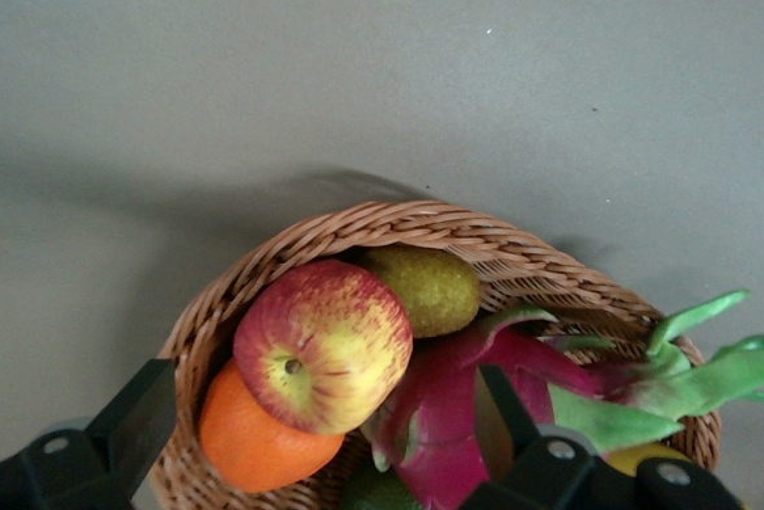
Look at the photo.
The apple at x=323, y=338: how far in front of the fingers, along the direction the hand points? Around 1.1 in.
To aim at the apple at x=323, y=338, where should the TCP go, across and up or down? 0.1 in to the left, 0.3 in up.
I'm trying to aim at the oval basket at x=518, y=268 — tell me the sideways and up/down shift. 3.7 in to the right, 0.7 in up.
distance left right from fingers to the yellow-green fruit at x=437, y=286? 1.9 in to the right.
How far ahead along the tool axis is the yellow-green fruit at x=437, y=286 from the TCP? Around 3.2 in.
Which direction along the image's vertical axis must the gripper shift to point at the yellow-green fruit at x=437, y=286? Up.
